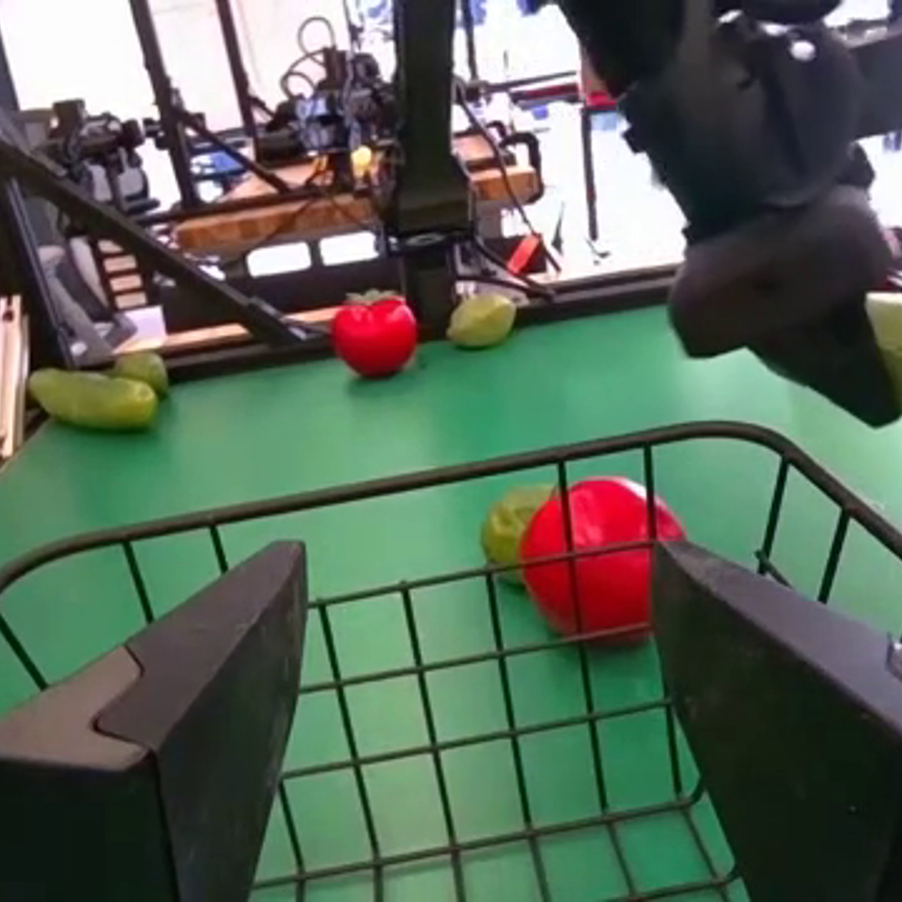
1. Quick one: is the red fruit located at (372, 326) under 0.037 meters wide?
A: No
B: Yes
A
